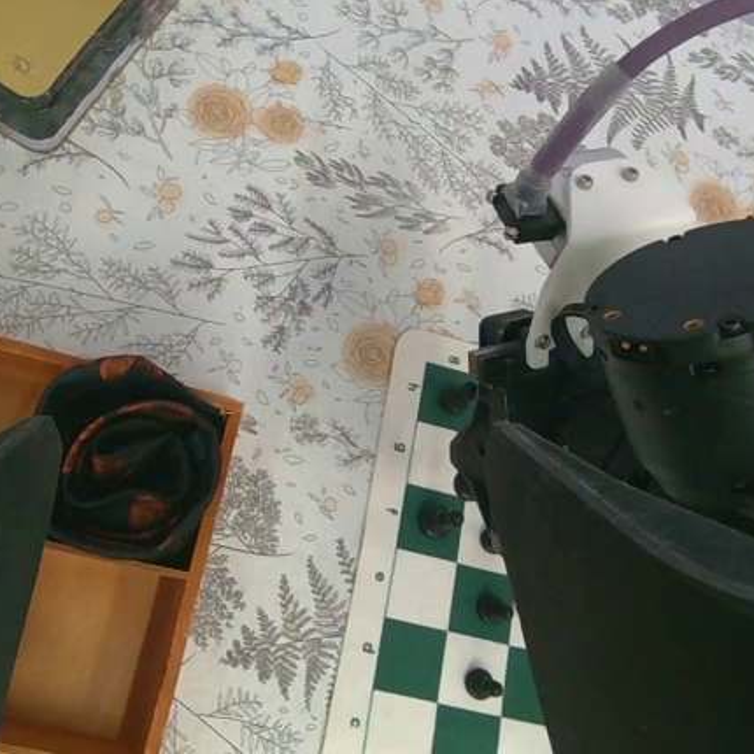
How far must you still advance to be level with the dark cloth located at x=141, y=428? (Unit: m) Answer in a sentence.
The forward offset of the dark cloth located at x=141, y=428 from the gripper's fingertips along the gripper's axis is 0.116 metres.
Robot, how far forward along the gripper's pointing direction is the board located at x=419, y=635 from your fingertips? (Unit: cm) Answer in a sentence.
Along the tool axis, the board located at x=419, y=635 sits beyond the tool tip by 5.9 centimetres.
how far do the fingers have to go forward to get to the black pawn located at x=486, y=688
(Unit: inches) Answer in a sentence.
The approach depth from the fingertips to the black pawn located at x=486, y=688 is about 1.3 inches.
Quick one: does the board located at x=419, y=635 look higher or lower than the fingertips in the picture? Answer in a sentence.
In the picture, the board located at x=419, y=635 appears lower than the fingertips.
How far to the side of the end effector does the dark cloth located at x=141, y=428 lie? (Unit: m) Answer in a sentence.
The sideways correction needed to align the end effector with the dark cloth located at x=141, y=428 is 0.066 metres to the left.
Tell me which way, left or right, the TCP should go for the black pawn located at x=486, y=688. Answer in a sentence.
To grasp the black pawn located at x=486, y=688, the jaws have to slide right.
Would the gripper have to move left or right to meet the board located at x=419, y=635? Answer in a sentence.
To center on the board located at x=419, y=635, the arm must translate right.
